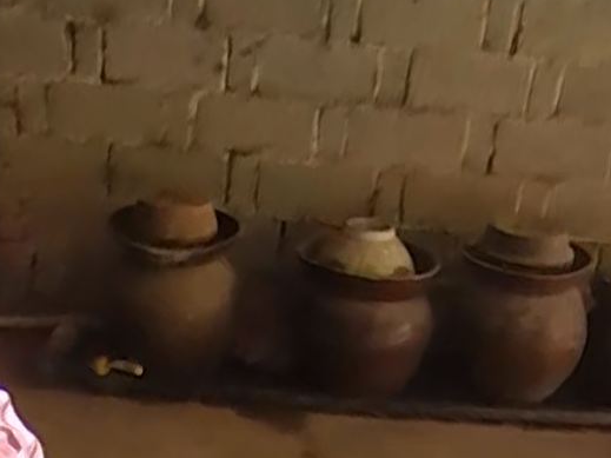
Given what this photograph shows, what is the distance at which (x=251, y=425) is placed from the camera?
5.199 ft

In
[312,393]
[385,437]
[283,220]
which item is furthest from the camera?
[283,220]

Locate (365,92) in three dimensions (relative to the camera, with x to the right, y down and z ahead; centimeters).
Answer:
(14.0, -31.8, 197.8)

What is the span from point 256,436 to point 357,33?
0.954 meters

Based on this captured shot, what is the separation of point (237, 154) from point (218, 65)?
0.213 metres

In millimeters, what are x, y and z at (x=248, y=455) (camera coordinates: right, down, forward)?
(-106, 424, 1590)

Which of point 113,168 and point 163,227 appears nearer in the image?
point 163,227

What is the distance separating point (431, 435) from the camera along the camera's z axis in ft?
5.077

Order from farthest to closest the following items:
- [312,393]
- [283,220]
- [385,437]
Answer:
[283,220]
[312,393]
[385,437]

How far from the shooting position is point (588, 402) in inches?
71.18

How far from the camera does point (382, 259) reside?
65.76 inches

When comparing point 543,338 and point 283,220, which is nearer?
point 543,338

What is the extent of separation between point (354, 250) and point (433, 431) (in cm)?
39.5

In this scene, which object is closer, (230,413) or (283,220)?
(230,413)

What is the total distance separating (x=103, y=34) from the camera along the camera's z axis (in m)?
1.966

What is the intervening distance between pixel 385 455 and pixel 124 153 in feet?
3.135

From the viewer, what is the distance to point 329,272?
166.0 cm

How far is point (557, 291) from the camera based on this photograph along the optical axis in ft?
4.888

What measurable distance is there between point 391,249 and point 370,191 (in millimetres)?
298

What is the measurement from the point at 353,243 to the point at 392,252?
9.8cm

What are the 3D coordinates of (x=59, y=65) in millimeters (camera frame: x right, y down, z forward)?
(-567, -377, 1959)

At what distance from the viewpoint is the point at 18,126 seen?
2.033 metres

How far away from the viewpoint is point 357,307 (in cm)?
162.1
